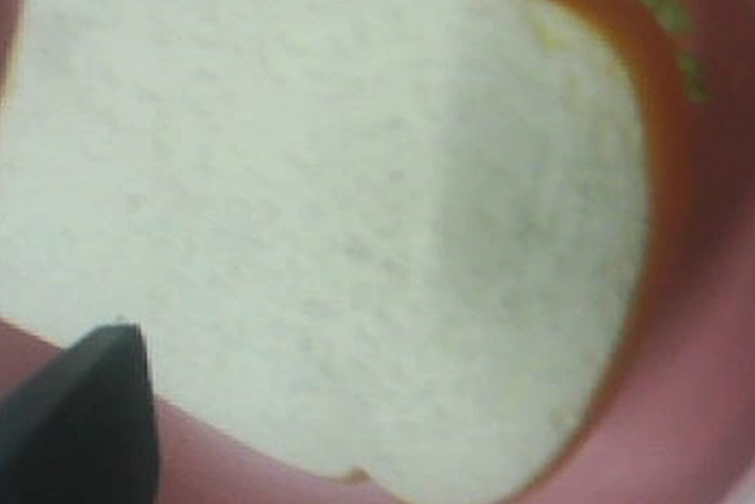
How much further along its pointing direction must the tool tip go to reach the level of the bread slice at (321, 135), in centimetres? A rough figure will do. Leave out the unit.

6

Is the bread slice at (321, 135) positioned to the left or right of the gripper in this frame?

left

